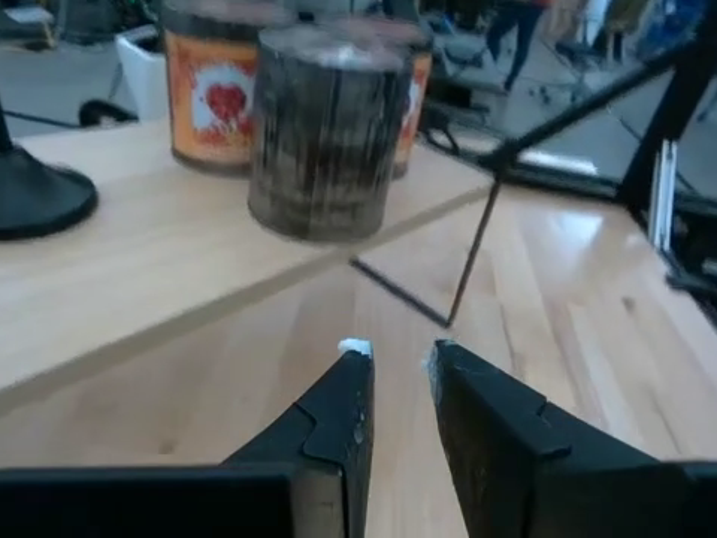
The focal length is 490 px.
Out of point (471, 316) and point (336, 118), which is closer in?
point (336, 118)
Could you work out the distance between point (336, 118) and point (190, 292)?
97 millimeters
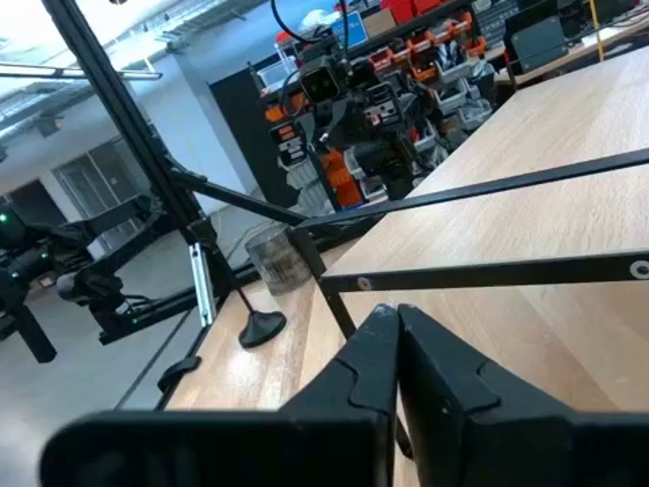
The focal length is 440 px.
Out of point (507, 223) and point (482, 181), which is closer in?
point (507, 223)
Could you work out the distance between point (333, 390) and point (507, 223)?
184 millimeters
